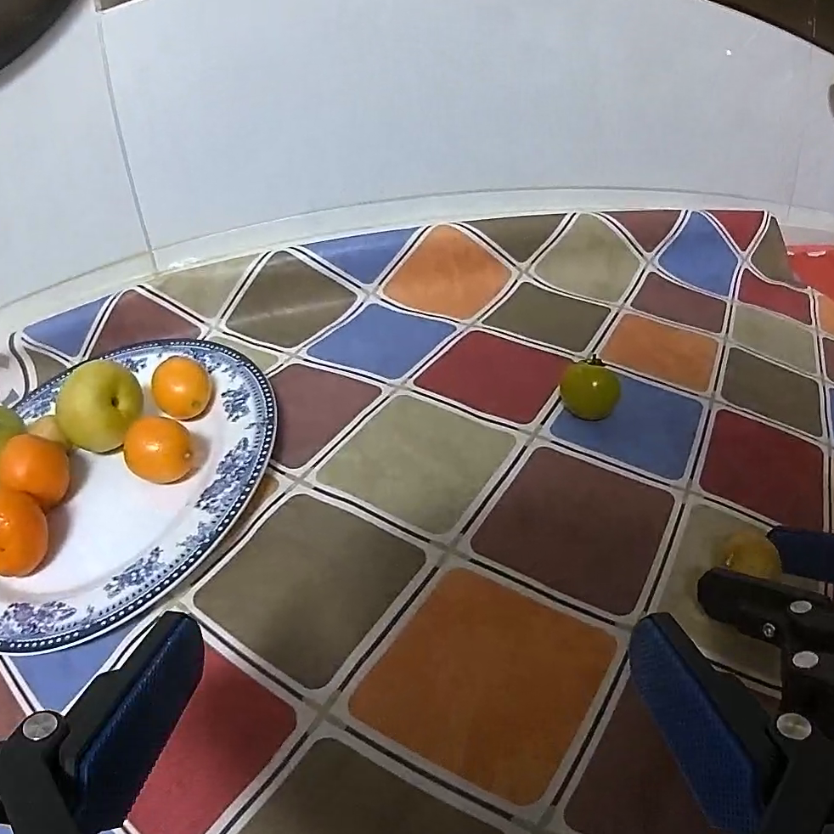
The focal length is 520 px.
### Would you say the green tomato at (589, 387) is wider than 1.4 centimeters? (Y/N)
Y

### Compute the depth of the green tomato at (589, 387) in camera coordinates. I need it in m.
0.231 meters

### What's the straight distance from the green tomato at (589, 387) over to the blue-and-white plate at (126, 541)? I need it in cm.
22.0 centimeters

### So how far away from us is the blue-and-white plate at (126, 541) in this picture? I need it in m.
0.202 meters

